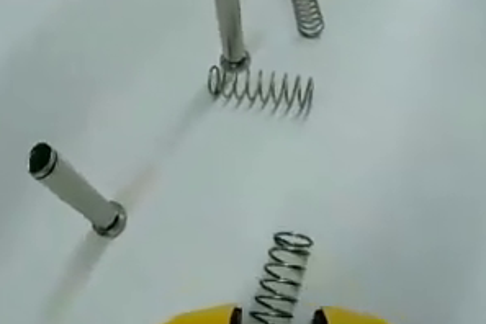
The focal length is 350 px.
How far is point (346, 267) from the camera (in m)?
0.13
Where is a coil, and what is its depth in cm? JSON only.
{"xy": [262, 90], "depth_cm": 17.7}
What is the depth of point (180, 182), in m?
0.15
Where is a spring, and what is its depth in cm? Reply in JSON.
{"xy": [269, 323], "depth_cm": 12.1}
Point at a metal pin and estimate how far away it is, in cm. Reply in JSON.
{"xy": [48, 167], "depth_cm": 9.0}
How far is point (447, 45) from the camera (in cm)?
20.0
